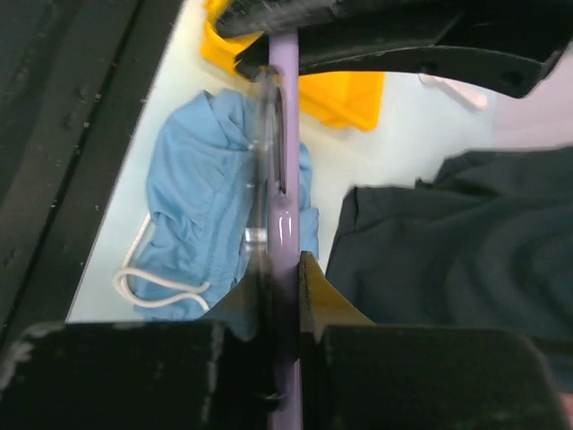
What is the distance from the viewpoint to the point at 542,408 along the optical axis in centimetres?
3.0

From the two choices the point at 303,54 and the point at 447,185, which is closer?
the point at 303,54

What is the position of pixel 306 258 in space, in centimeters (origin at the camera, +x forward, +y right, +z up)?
(13.0, 0.6, -1.5)

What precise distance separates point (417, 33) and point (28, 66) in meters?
0.317

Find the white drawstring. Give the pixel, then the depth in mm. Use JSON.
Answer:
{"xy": [148, 282], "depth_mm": 328}

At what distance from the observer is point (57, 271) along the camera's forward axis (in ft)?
1.005

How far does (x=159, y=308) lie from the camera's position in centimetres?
33.1

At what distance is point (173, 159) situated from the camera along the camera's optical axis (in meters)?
0.347

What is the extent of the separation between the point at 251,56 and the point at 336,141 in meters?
0.369

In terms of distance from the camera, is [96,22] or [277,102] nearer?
[277,102]

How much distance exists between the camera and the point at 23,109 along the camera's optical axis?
289 mm

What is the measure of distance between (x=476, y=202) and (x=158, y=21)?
45.5cm

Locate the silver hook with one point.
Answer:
[258, 179]

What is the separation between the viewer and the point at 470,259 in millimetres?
409

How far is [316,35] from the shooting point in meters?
0.141

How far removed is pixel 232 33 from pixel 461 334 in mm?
135

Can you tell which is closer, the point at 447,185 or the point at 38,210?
the point at 38,210

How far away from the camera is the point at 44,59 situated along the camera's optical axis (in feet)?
0.978

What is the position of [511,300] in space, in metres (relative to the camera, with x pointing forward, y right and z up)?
(0.349, 0.223, -0.084)
